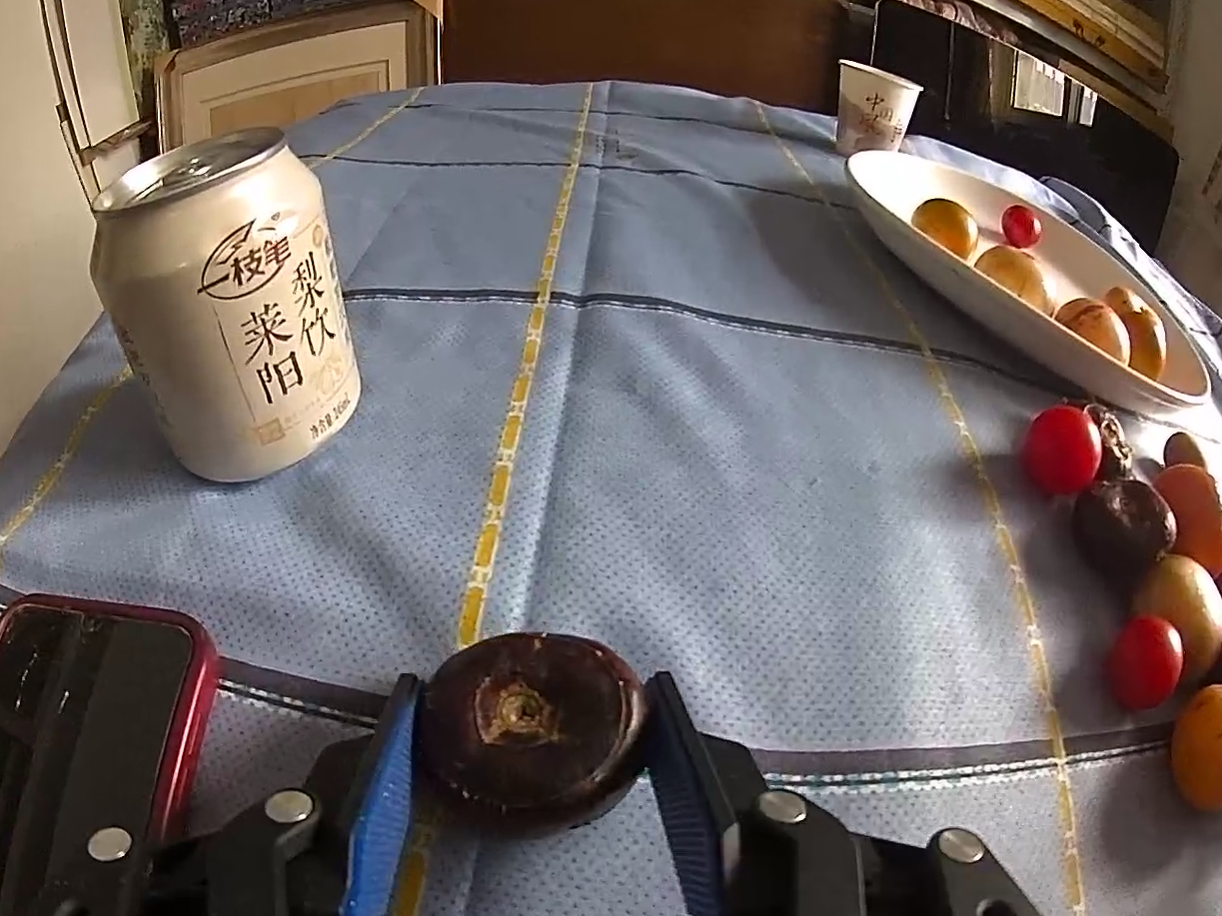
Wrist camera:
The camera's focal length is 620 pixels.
Query: the dark round fruit @ (529,727), width
Result: Approximately 0.040 metres.
Query: Which one is farther, camera-wise: the dark round fruit @ (529,727) or the round white ceramic plate @ (889,182)?
Result: The round white ceramic plate.
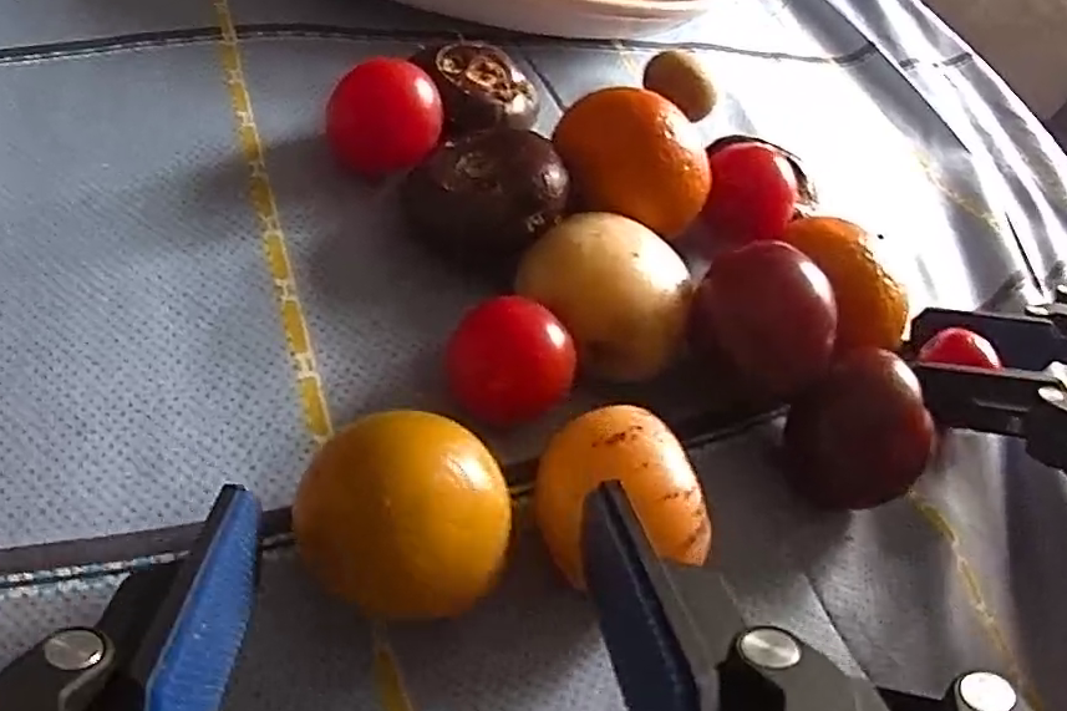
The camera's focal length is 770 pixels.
Query: the tomato @ (511,356), width
Result: Approximately 0.028 metres.
